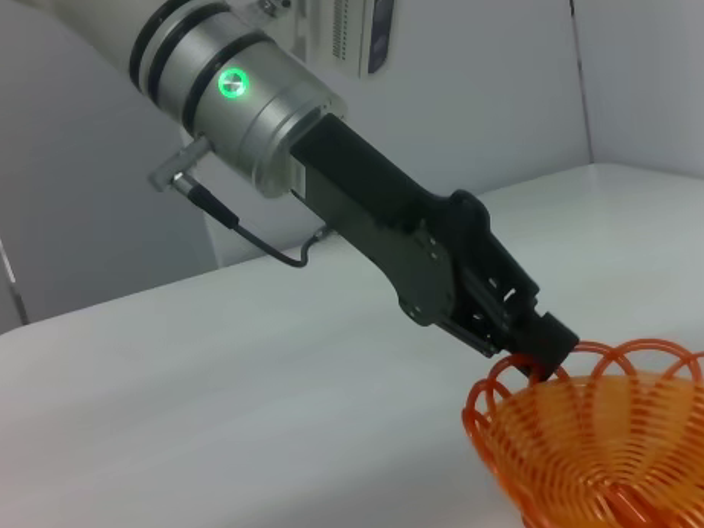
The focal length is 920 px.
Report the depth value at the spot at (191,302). About 0.752 m.
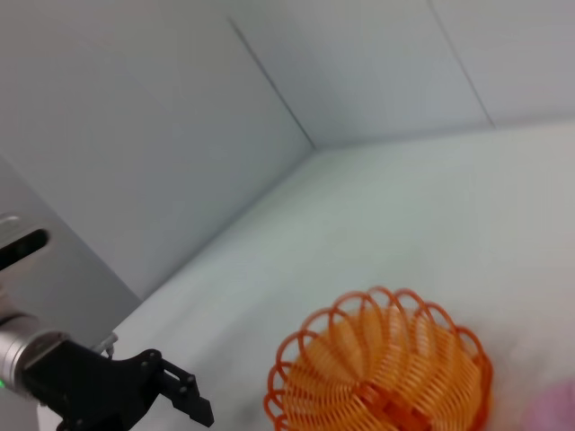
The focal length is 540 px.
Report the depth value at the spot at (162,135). About 0.849 m.
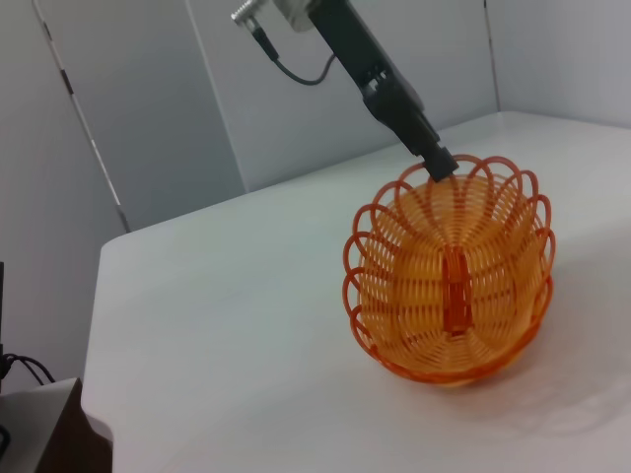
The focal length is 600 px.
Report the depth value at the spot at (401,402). About 0.319 m.
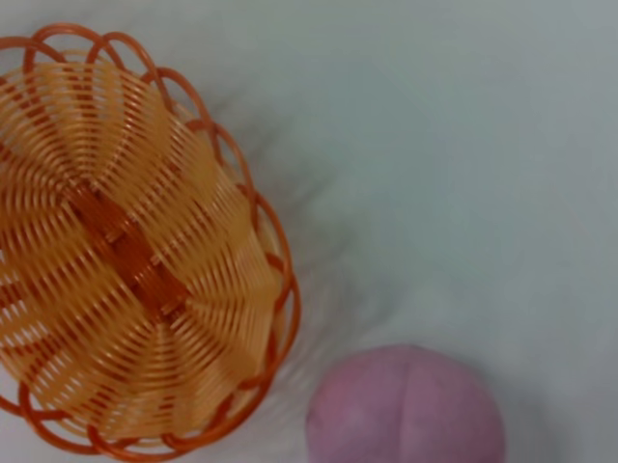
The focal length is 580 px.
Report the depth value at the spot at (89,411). About 0.208 m.
